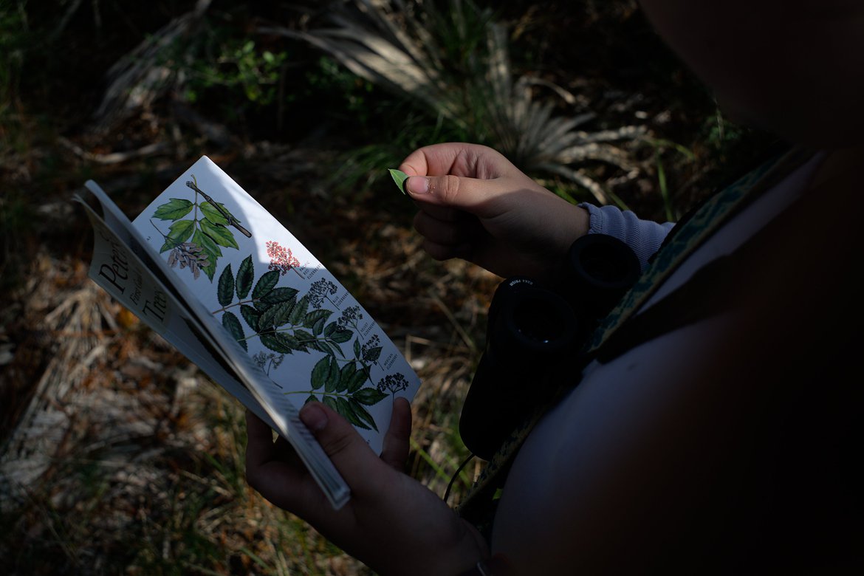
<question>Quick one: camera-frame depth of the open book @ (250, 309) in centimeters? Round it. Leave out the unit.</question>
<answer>39</answer>
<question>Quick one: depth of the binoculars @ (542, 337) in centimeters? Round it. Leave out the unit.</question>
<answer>36</answer>
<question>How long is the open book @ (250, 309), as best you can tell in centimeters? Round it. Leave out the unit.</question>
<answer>21</answer>
